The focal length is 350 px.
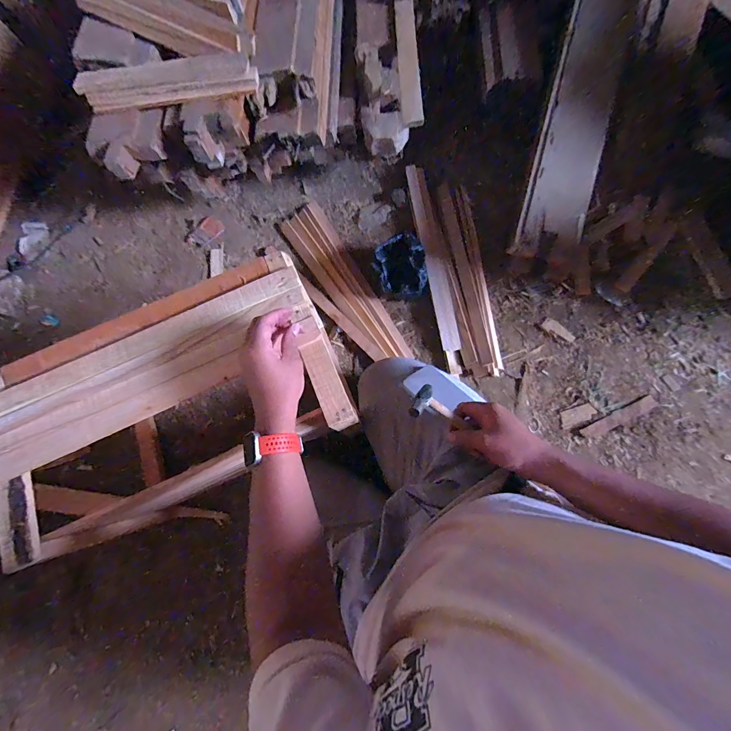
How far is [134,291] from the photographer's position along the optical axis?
925 millimetres

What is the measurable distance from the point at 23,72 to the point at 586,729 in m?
1.565

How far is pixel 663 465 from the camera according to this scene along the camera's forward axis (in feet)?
2.430

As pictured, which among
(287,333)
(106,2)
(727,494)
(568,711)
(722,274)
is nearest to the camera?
(568,711)

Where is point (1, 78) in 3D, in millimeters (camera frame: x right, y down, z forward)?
(-918, -723, 887)

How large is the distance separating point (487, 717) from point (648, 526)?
29.9cm

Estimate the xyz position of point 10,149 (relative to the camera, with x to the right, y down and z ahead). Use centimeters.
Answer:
(-92.4, -56.3, 91.4)

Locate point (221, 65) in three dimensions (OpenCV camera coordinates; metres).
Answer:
(-0.240, -0.501, 0.587)

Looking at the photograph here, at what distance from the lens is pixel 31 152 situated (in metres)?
0.951

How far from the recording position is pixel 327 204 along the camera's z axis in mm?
967

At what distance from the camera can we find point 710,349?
2.631 ft

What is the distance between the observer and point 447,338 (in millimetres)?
829

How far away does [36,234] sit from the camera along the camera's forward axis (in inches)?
38.29

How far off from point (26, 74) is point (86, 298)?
61.0cm

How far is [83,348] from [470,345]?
730mm

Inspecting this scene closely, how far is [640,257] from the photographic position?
0.852 m

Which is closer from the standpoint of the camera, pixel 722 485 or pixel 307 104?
pixel 307 104

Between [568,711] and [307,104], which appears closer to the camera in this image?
[568,711]

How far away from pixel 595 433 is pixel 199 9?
1089 millimetres

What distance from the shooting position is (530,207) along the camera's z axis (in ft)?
2.479

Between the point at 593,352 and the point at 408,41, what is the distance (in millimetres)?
794

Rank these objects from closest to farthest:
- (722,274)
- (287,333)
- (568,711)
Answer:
(568,711), (287,333), (722,274)

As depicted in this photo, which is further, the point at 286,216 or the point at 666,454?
the point at 286,216
